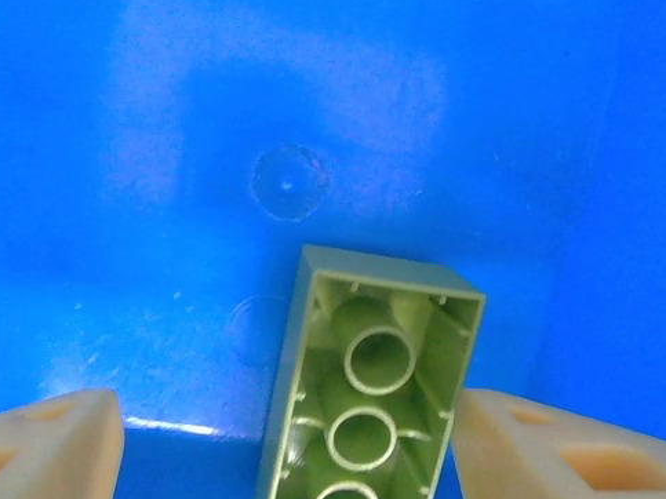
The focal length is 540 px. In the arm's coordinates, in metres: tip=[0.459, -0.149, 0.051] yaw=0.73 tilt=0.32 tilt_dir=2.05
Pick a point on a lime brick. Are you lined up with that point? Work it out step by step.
Lime brick: at (372, 415)
Going straight down, the gripper lands at: (283, 397)
Gap right in the picture ≈ 0.017 m
Gap up in the picture ≈ -0.004 m
Picture right, in the arm's axes = (cos(yaw), sin(yaw)) = (cos(0.73), sin(0.73)) = (0.745, 0.667)
Picture up, in the arm's axes = (-sin(yaw), cos(yaw)) = (-0.667, 0.745)
Move = gap right × picture right + gap up × picture up = 0.017 × (0.745, 0.667) + (-0.004) × (-0.667, 0.745) = (0.015, 0.008) m
New position = tip + move = (0.459, -0.149) + (0.015, 0.008) = (0.474, -0.141) m
Length of the move = √(0.015² + 0.008²) = 0.017 m
Lined up (within 0.02 m)? 0.017 < 0.02, so yes
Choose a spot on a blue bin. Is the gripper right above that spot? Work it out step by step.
Blue bin: at (80, 160)
Going straight down, the gripper lands at: (283, 397)
Gap right in the picture ≈ -0.040 m
Gap up in the picture ≈ 0.044 m
Picture right, in the arm's axes = (cos(yaw), sin(yaw)) = (cos(0.73), sin(0.73)) = (0.745, 0.667)
Picture up, in the arm's axes = (-sin(yaw), cos(yaw)) = (-0.667, 0.745)
Move = gap right × picture right + gap up × picture up = -0.040 × (0.745, 0.667) + 0.044 × (-0.667, 0.745) = (-0.059, 0.006) m
New position = tip + move = (0.459, -0.149) + (-0.059, 0.006) = (0.400, -0.143) m
Length of the move = √((-0.059)² + 0.006²) = 0.059 m
Lined up (within 0.02 m)? 0.059 ≥ 0.02, so no
